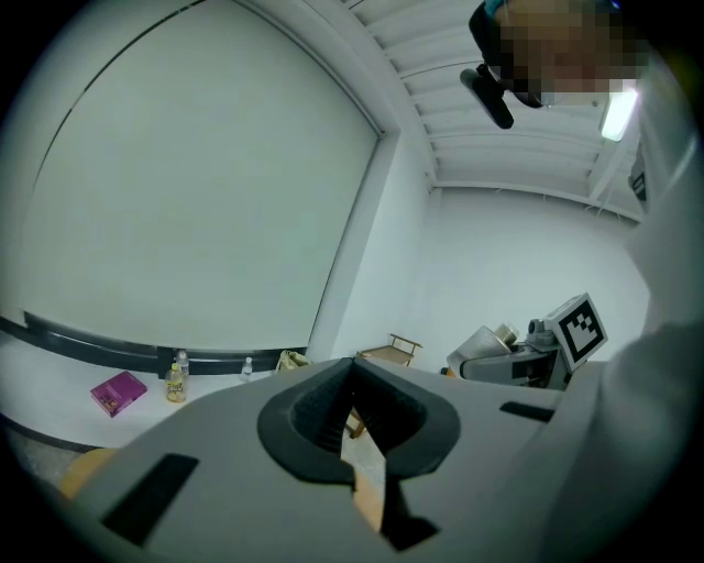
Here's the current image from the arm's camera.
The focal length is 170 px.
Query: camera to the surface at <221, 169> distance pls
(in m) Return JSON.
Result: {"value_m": 0.512}
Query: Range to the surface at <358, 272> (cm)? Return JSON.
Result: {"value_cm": 104.4}
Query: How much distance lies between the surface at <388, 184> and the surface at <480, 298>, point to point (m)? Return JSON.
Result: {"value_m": 1.316}
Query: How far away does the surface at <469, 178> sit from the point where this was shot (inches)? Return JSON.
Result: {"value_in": 55.5}
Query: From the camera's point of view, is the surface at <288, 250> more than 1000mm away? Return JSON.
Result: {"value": false}
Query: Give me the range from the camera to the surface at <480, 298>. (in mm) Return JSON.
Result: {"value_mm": 1341}
